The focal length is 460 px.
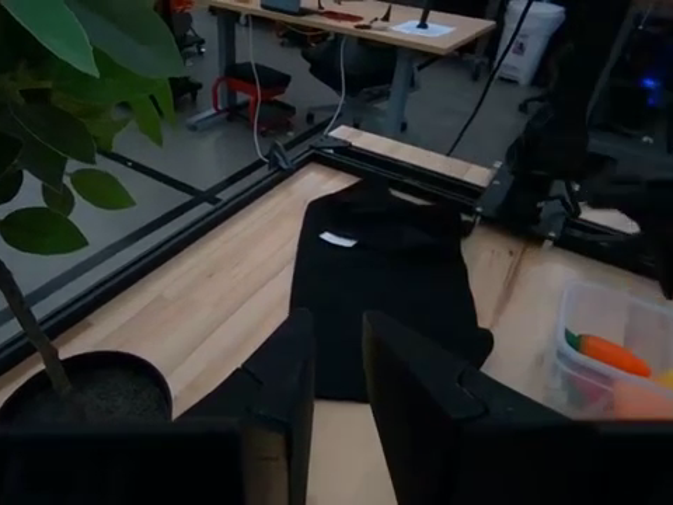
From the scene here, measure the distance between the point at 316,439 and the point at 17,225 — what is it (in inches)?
12.93

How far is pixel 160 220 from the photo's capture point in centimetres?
209.0

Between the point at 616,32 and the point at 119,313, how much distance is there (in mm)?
659

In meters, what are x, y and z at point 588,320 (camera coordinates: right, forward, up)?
(0.307, 0.581, -0.084)

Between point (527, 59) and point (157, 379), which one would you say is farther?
point (527, 59)

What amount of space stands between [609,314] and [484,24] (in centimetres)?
226.2

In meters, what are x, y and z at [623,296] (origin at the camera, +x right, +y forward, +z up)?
(0.362, 0.603, -0.056)

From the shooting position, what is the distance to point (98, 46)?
0.112 metres

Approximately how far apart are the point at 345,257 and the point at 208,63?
3398 millimetres

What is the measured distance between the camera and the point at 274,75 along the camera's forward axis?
2928 mm

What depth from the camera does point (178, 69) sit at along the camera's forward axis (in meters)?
0.128

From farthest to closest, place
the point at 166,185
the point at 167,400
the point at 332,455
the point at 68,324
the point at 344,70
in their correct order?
the point at 344,70 > the point at 166,185 > the point at 68,324 > the point at 332,455 > the point at 167,400

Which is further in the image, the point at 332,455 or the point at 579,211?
the point at 579,211

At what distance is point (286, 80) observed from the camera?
2.950 metres

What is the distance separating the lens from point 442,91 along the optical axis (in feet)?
12.962

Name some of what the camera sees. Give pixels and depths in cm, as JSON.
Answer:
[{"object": "orange carrot", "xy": [610, 355], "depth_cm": 48.3}]

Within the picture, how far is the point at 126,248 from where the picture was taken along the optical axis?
75.07 inches

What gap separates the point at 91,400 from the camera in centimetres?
32.5
